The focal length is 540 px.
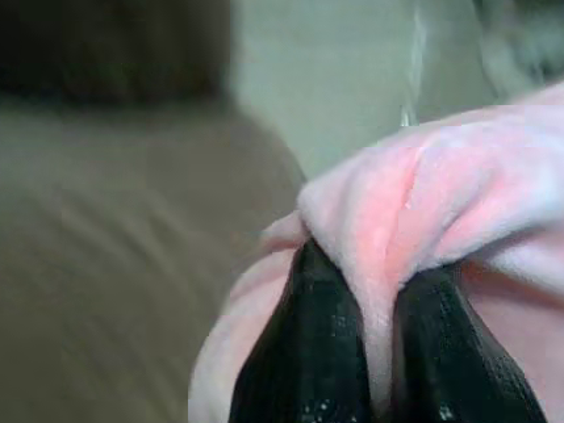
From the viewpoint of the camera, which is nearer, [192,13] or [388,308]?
[388,308]

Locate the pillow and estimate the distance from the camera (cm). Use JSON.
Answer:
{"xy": [525, 237], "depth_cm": 9.2}

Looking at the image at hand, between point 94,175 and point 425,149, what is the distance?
31.7 cm

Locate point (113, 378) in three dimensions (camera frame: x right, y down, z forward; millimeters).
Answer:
(-80, 80, 263)

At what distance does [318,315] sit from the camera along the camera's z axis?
6.9 cm

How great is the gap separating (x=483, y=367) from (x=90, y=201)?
31.8cm

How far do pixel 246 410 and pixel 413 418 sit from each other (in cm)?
2.0

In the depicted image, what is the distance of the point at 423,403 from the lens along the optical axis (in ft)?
0.202

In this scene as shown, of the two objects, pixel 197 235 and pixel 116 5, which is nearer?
pixel 197 235

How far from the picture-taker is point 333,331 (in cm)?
6.7

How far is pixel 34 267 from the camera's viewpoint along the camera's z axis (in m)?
0.303

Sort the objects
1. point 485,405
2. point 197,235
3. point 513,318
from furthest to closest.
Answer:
point 197,235 > point 513,318 > point 485,405

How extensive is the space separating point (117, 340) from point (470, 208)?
0.760ft

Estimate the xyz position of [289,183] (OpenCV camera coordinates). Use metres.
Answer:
(0.006, -0.021, 0.394)

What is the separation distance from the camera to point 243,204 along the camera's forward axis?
14.42 inches

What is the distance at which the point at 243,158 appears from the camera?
0.407 m

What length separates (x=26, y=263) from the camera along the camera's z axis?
30.6 cm

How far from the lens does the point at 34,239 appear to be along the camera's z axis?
0.319 meters
